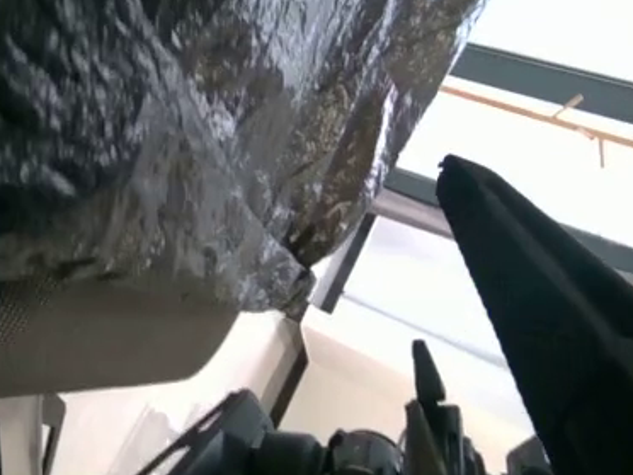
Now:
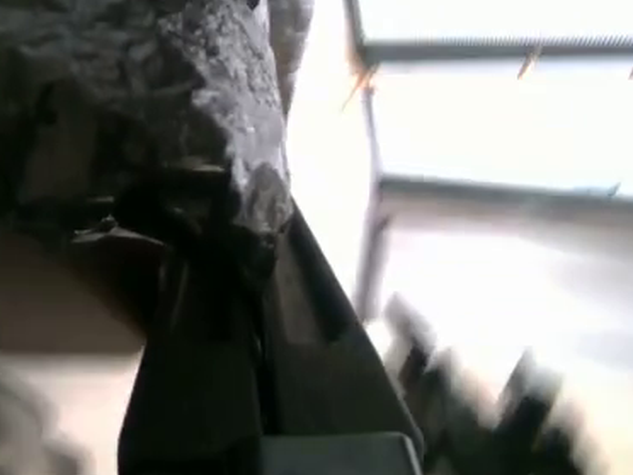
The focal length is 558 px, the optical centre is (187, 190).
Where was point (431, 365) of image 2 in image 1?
[443, 409]
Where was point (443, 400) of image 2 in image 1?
[450, 451]
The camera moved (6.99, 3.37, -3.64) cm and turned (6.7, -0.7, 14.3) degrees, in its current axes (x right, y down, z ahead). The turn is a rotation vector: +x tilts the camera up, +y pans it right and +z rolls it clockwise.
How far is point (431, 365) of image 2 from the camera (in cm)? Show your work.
Match in image 1: (443, 409)
Lens distortion: small
Without the rotation = (443, 409) rotated by (-6.7, 0.7, -14.3) degrees = (521, 413)
Parallax in x = 521 − 431 = 90 px
Pixels from centre = 521 − 187 = 334 px
Depth = (focal length × move right − pixels from centre × move ahead) ÷ parallax = (558 × 6.99 − 334 × (-3.64)) ÷ 90 = (3900.42 − (-1215.76)) ÷ 90 = 5116.18 ÷ 90 = 56.8 cm
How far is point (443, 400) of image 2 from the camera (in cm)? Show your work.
Match in image 1: (450, 451)
Lens distortion: small
Without the rotation = (450, 451) rotated by (-6.7, 0.7, -14.3) degrees = (542, 456)
Parallax in x = 542 − 443 = 99 px
Pixels from centre = 542 − 187 = 355 px
Depth = (focal length × move right − pixels from centre × move ahead) ÷ parallax = (558 × 6.99 − 355 × (-3.64)) ÷ 99 = (3900.42 − (-1292.2)) ÷ 99 = 5192.62 ÷ 99 = 52.5 cm
